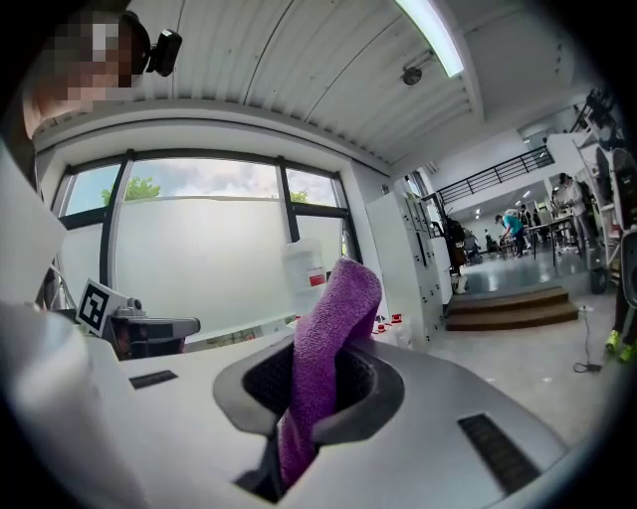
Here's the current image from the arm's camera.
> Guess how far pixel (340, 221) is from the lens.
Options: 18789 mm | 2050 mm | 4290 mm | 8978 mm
2050 mm
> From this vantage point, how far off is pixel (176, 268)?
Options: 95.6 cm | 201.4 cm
95.6 cm
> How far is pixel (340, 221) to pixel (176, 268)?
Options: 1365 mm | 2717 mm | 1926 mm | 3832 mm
1926 mm
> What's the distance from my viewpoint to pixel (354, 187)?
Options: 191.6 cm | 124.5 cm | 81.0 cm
191.6 cm
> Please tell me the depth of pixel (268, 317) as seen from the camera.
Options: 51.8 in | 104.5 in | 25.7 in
51.8 in
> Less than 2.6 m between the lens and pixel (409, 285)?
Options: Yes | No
Yes
